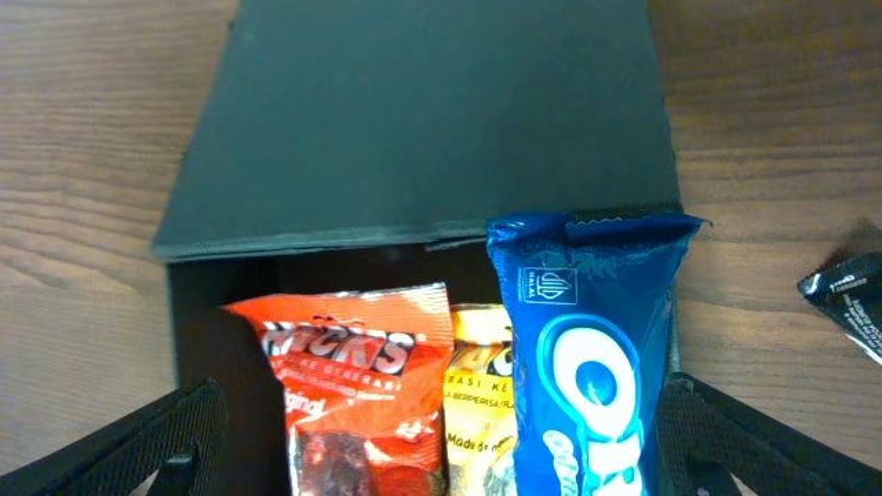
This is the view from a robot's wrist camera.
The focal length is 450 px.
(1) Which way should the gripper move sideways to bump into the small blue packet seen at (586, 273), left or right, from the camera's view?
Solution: right
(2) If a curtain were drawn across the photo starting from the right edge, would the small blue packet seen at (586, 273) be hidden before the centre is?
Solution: yes
